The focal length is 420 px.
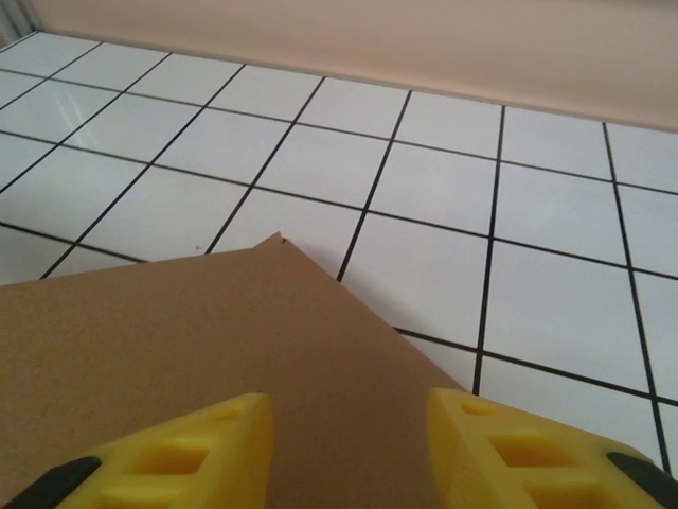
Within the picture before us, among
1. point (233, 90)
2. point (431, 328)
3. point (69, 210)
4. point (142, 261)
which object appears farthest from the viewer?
point (233, 90)

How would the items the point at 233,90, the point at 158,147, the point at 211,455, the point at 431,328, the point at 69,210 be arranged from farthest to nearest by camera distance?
1. the point at 233,90
2. the point at 158,147
3. the point at 69,210
4. the point at 431,328
5. the point at 211,455

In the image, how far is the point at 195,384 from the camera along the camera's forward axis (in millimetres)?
189

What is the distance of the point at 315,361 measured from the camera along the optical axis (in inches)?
8.54

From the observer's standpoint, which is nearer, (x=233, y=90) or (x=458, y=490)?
(x=458, y=490)

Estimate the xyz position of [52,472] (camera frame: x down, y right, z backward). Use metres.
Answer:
(0.031, -0.042, -0.061)

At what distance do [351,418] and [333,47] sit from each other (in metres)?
0.437

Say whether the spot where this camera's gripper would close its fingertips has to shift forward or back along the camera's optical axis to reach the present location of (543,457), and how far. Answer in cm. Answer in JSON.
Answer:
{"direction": "back", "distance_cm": 2.3}

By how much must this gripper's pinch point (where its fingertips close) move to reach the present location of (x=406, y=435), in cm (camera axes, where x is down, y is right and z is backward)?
(4.8, 2.9, -10.2)

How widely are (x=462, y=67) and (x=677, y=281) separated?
0.301 metres

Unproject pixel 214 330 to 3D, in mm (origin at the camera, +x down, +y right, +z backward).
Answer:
(37, -65, -217)

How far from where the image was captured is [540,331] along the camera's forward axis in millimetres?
268

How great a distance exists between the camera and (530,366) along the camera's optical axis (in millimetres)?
253

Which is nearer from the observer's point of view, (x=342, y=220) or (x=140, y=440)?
(x=140, y=440)

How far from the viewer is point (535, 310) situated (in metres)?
0.278

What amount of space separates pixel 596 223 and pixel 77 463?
36.8cm

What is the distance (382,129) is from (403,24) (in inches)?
5.32

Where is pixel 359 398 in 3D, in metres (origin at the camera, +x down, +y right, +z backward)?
(0.068, 0.010, -0.205)

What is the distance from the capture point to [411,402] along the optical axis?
210 millimetres

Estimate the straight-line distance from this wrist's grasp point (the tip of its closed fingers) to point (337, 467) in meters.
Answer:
0.097

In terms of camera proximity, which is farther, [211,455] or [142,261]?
[142,261]

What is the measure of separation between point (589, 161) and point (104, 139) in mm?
456

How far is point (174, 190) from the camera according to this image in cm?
35.2

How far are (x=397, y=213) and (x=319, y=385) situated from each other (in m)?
0.173

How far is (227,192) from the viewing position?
35.1cm

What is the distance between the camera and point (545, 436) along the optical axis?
6.9 centimetres

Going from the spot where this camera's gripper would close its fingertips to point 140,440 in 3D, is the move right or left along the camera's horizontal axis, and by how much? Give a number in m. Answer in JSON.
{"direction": "left", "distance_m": 0.035}
